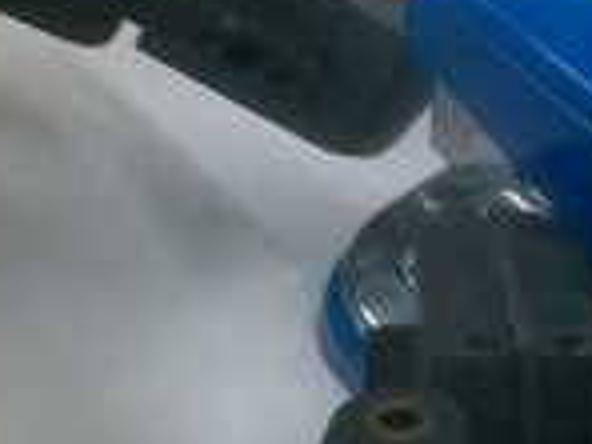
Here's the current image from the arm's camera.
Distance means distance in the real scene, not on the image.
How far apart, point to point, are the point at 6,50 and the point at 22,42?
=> 4 mm.
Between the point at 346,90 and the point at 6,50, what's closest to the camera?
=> The point at 346,90.
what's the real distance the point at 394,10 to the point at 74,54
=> 94 mm.
